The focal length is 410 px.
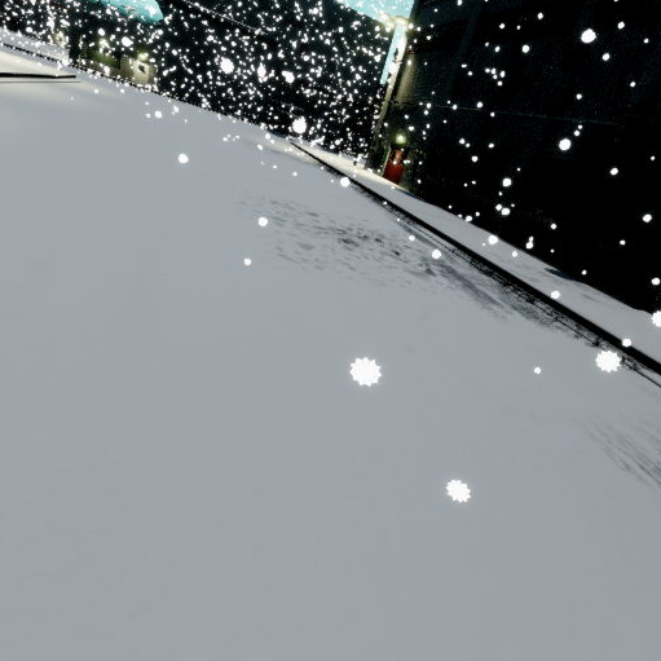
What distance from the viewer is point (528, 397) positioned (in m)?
5.08

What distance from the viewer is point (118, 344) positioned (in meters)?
3.80

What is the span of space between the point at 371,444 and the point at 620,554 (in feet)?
6.80

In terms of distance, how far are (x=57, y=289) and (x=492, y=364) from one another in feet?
17.3

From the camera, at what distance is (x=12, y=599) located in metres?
1.98

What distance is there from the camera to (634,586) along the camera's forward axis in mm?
2895

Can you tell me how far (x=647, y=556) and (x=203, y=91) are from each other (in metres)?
55.6

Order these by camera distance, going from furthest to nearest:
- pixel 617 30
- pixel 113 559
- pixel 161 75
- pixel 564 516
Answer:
pixel 161 75, pixel 617 30, pixel 564 516, pixel 113 559

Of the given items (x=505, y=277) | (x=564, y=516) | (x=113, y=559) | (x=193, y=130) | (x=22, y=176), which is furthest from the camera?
(x=193, y=130)

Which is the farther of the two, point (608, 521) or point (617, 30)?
point (617, 30)

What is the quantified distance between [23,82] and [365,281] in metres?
20.9

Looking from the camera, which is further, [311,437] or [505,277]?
[505,277]

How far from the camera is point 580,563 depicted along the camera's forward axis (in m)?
2.96

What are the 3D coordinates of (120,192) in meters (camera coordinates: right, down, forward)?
(-3.97, -2.66, 8.06)

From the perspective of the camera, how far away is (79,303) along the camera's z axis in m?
4.22

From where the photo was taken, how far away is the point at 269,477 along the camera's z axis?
2.93 m

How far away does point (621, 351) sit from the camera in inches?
309

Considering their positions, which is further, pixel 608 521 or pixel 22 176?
pixel 22 176

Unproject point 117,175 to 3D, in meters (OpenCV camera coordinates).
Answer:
(-4.58, -3.38, 9.13)

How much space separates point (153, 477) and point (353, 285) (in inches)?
194

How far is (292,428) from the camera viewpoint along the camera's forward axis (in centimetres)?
342

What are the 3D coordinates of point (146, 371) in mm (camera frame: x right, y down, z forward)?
(-1516, 337, 3572)

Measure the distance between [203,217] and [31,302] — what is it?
450cm
